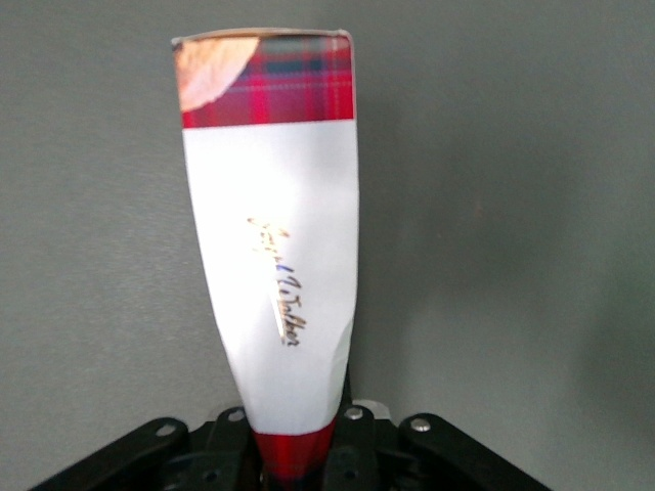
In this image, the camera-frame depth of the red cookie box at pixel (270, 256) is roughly 8 cm.
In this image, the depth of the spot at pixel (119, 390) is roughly 19 cm.
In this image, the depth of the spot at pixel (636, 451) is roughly 22 cm.
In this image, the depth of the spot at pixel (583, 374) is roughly 21 cm.
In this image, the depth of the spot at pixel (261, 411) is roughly 10 cm.
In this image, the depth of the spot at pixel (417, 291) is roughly 19 cm.
